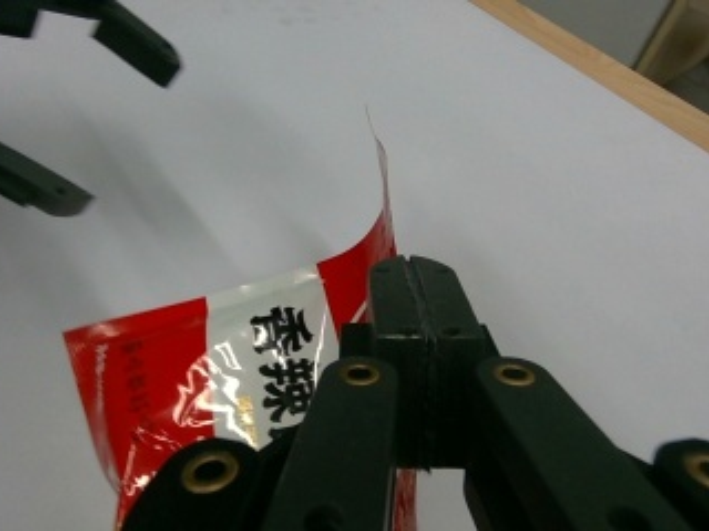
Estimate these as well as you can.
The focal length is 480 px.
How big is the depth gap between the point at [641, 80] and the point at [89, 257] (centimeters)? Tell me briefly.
18.8 centimetres behind.
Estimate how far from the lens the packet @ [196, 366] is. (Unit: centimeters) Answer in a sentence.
I'd estimate 21.6 centimetres.
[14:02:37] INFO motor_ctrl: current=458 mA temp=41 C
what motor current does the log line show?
458 mA
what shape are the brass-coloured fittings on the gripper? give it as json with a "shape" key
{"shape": "round"}
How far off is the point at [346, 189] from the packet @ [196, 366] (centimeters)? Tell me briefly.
Approximately 14.9 centimetres.
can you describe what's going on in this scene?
a dark gripper is closed around the edge of a shiny packet with large printed characters, over a pale tabletop. parts of another dark gripper or tool poke in from the left, and there's a wooden edge at the top right.
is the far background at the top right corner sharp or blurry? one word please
blurry
